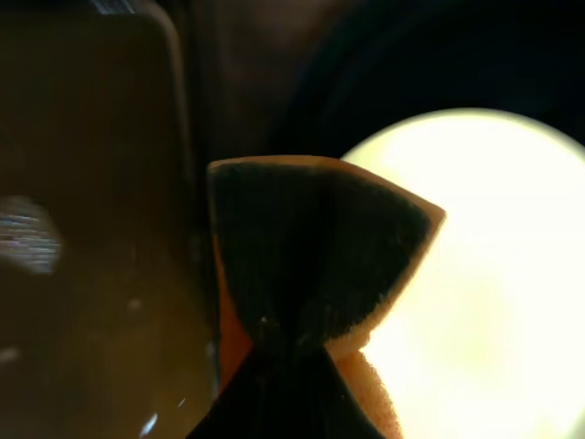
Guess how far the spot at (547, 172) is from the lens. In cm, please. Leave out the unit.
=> 19.9
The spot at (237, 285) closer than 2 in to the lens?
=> no
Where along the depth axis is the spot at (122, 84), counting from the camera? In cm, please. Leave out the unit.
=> 16.6
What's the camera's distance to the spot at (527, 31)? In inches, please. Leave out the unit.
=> 7.8
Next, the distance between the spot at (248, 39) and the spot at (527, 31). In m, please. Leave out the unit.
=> 0.140
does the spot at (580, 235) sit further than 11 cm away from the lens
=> yes
